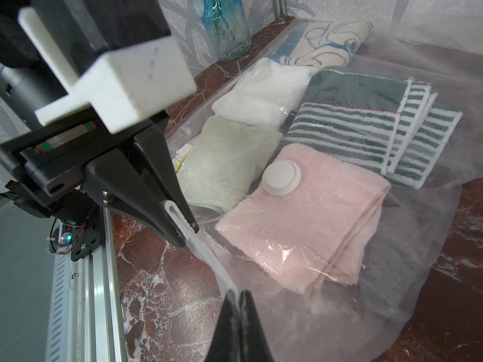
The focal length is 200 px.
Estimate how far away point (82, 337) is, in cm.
31.6
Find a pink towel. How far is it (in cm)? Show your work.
Position in the image: (305, 233)
Opposite edges: (276, 280), (325, 154)
Span in the image = √((325 − 276)² + (280 − 154)²) = 135 px
True span ≈ 16.2 cm
Depth = focal length × true span / span in the image = 200 × 16.2 / 135 = 24.0 cm
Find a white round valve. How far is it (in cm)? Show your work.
Position in the image: (281, 176)
Opposite edges: (262, 177), (300, 177)
Span in the image = 300 − 262 = 38 px
True span ≈ 5.1 cm
Depth = focal length × true span / span in the image = 200 × 5.1 / 38 = 26.8 cm
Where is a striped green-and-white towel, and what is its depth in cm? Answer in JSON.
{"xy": [430, 140], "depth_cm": 27.3}
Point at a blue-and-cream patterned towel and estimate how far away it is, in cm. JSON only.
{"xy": [323, 44], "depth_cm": 43.0}
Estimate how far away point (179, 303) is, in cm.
29.4
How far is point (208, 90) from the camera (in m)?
0.58
